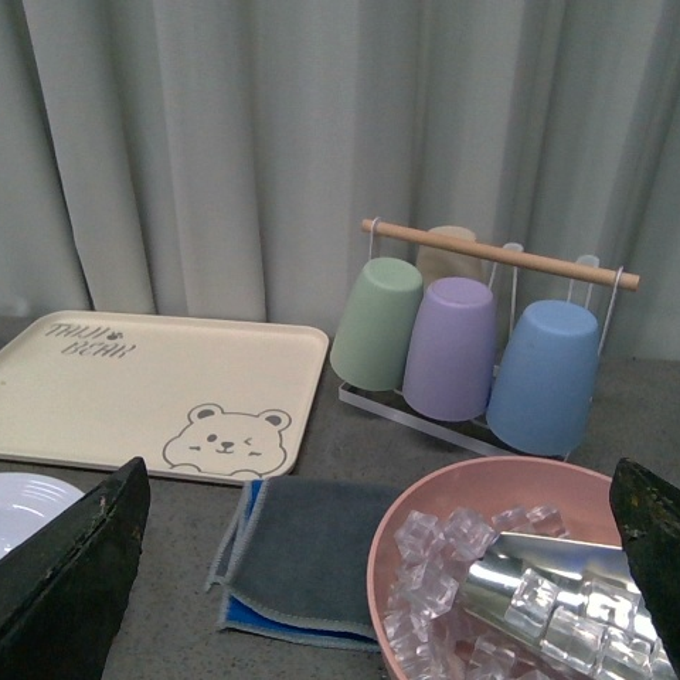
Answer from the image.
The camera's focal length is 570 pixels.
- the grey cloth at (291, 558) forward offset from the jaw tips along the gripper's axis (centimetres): 20
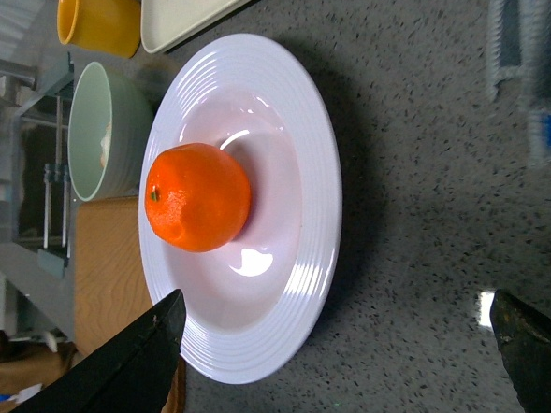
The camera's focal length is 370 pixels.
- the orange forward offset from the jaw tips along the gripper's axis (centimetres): 13
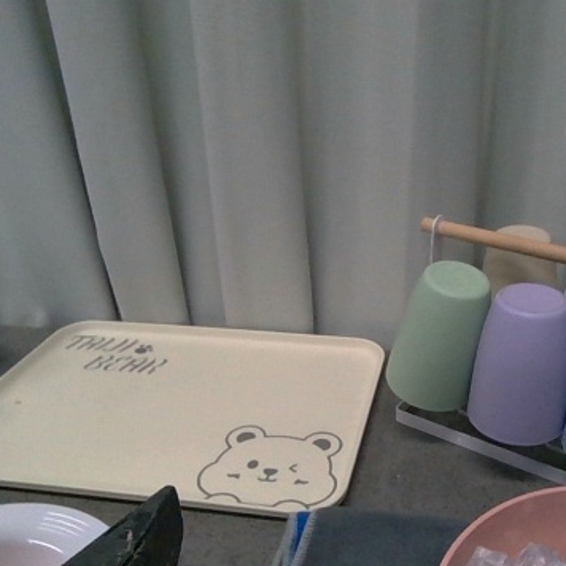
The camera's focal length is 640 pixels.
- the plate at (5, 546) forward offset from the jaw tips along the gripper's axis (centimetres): 24
